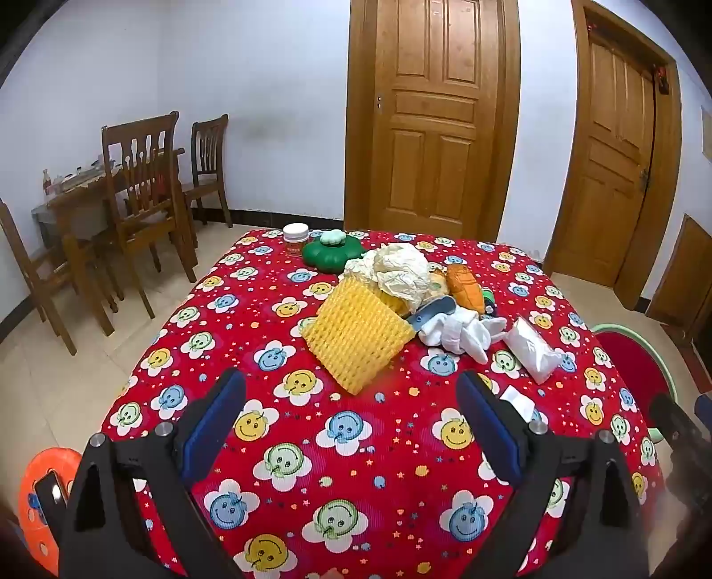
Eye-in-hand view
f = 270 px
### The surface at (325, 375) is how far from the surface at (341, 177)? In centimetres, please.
159.8 centimetres.

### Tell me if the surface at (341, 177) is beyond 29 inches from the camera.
Yes.

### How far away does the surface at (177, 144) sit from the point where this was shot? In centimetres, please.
179.8 centimetres.

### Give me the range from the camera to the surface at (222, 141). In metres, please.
1.642 metres.

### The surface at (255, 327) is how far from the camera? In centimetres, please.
28.2 centimetres.

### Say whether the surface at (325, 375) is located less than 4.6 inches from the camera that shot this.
No.

